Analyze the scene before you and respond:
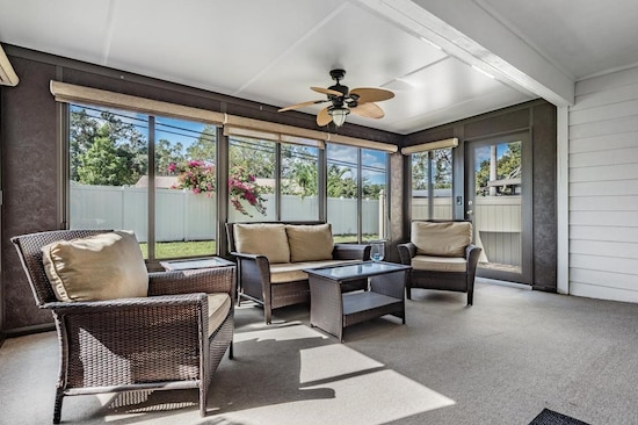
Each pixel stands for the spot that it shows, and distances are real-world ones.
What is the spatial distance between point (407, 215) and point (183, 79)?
415cm

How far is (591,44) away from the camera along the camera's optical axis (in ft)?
10.4

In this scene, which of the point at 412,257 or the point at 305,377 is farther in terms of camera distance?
the point at 412,257

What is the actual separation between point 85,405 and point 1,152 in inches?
93.8

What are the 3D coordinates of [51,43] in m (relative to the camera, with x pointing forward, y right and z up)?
(3.01, -2.30, 1.46)

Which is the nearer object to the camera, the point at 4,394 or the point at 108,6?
the point at 4,394

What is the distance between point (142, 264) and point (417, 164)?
4.91 metres

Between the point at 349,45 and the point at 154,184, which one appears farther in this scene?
the point at 154,184

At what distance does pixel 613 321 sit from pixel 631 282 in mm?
970

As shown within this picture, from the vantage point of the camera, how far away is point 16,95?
3047 millimetres

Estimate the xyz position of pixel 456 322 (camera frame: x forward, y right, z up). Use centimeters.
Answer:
(311, 128, -102)

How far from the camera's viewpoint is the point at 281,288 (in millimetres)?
3315

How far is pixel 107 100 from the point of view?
11.2 feet

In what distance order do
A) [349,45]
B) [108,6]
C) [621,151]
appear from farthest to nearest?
1. [621,151]
2. [349,45]
3. [108,6]

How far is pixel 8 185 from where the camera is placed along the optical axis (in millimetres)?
3009

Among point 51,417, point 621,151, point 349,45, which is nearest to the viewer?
point 51,417

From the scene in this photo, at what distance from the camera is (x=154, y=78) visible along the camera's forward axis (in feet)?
12.3

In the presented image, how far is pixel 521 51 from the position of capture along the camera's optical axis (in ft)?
10.2

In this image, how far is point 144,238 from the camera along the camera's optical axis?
374 cm

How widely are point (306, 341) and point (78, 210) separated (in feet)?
8.37

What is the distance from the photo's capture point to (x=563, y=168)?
411cm

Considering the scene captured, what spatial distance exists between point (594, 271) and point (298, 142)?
406 cm

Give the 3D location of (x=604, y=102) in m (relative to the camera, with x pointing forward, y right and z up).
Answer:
(3.79, 3.33, 1.28)
